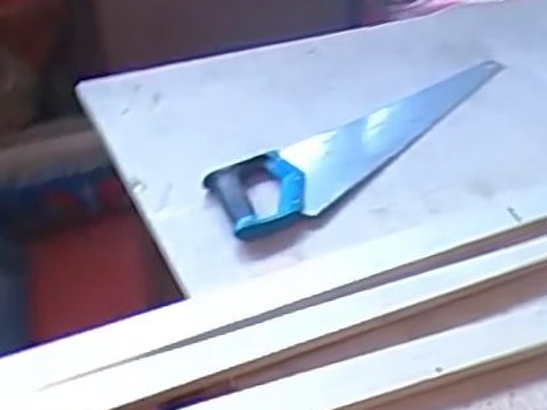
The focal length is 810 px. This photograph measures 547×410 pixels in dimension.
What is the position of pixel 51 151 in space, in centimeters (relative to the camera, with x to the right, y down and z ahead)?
(-53.2, -13.2, 201.9)

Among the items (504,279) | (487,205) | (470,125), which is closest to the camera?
(504,279)

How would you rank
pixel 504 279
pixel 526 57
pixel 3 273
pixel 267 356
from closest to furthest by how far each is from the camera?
pixel 267 356, pixel 504 279, pixel 526 57, pixel 3 273

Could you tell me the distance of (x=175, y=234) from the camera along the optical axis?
1.02 meters

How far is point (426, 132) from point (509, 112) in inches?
7.99

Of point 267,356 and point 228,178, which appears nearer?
point 267,356

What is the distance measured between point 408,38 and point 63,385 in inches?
33.91

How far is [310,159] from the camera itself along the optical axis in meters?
1.15

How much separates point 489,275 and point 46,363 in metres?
0.50

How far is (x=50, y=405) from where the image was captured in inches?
33.00

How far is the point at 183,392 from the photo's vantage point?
826 millimetres

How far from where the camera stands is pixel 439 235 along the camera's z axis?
998mm

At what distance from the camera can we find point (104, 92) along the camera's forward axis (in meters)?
1.22

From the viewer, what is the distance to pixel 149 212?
104.9 cm

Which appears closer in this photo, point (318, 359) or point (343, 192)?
point (318, 359)

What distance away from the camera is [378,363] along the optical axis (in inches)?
33.67

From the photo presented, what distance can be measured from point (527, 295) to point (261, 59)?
2.061 ft

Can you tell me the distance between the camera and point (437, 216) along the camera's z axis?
105.2cm

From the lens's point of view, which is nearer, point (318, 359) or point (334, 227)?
point (318, 359)

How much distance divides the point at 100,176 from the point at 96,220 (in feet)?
0.39

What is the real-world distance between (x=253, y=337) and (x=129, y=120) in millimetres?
458

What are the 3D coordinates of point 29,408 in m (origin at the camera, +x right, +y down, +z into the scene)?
(-0.236, 0.197, 0.834)

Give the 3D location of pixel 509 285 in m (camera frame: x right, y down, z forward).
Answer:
(0.279, 0.095, 0.946)
